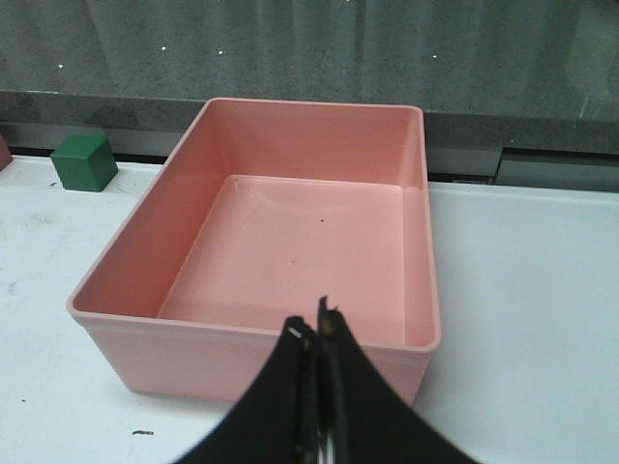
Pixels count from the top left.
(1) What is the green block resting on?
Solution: The white tabletop
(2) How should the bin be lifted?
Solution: Grip its rim and keep it level
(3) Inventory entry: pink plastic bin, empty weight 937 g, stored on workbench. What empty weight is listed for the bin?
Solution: 937 g
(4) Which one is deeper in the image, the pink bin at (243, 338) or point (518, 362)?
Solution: Point (518, 362).
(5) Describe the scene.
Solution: An empty pink rectangular bin sits on a white work surface, with dark gripper fingers in front of it. A green block stands to the left, with part of a reddish object at the left edge. A dark grey panel runs across the back.
